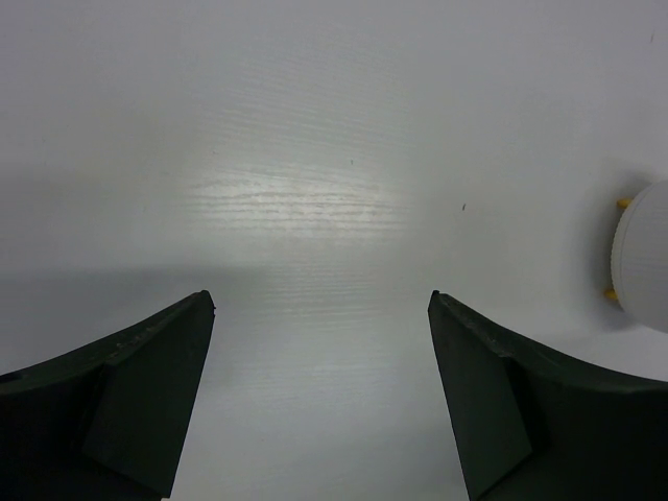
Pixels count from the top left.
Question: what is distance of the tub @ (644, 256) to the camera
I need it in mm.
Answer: About 343 millimeters.

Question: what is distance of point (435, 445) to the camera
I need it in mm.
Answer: About 323 millimeters.

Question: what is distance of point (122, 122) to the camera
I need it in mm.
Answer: About 217 millimeters.

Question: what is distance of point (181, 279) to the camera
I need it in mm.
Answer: About 235 millimeters.

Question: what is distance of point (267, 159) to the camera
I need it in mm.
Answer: About 250 millimeters.

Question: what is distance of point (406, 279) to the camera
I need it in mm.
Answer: About 298 millimeters.

